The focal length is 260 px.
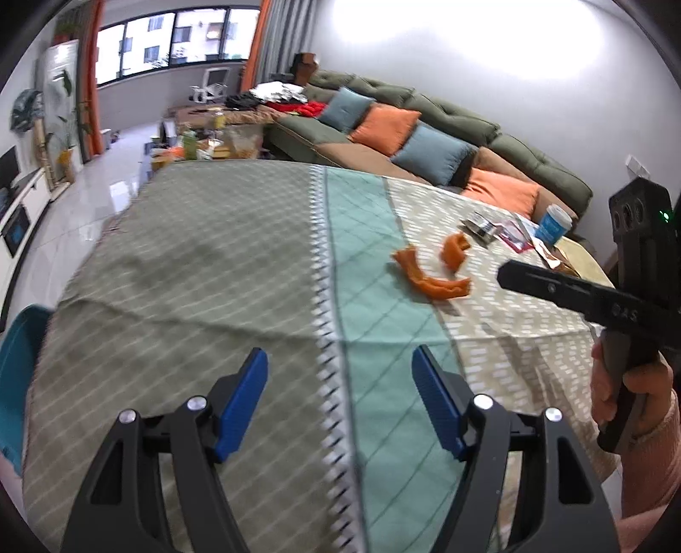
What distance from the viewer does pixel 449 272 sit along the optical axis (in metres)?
0.235

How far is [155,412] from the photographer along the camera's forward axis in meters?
0.095

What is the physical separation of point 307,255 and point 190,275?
90 millimetres

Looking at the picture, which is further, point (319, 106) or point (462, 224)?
point (319, 106)

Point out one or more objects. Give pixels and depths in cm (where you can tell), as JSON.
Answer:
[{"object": "teal trash bin", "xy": [17, 362]}, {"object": "blue-white cup", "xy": [552, 223], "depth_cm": 35.3}, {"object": "grey wrapper", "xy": [480, 227], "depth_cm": 31.0}, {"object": "patterned tablecloth", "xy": [213, 263], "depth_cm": 17.0}, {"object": "red packet", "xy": [512, 235], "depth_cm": 34.5}]

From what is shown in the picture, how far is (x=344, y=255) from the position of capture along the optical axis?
212 millimetres

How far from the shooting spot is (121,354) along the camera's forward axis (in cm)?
10.7

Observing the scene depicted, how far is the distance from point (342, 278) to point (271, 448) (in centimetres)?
12.8

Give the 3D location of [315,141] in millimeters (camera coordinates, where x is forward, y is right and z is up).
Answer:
(1557, -176, 941)

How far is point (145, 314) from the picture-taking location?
0.422ft

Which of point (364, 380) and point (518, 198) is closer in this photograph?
point (364, 380)

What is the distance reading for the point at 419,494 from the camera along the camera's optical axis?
0.101m

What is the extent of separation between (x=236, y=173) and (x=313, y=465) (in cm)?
29.3

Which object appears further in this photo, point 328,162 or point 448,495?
point 328,162

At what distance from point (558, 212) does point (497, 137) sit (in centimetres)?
131.4

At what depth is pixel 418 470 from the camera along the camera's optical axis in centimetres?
11.1

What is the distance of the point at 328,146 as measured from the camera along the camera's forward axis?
149.0 cm

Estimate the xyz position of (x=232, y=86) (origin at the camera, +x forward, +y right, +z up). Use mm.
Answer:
(2744, -1588, 2862)
